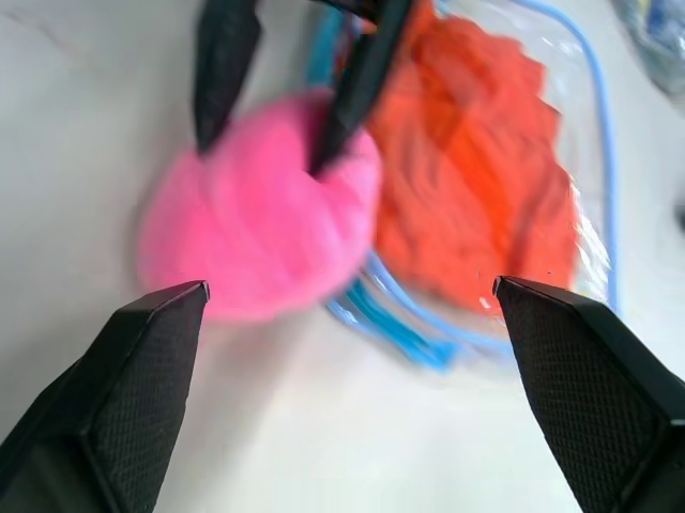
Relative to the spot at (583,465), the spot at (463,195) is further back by six inches.
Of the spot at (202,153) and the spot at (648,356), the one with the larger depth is the spot at (202,153).
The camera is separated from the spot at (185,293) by four inches.
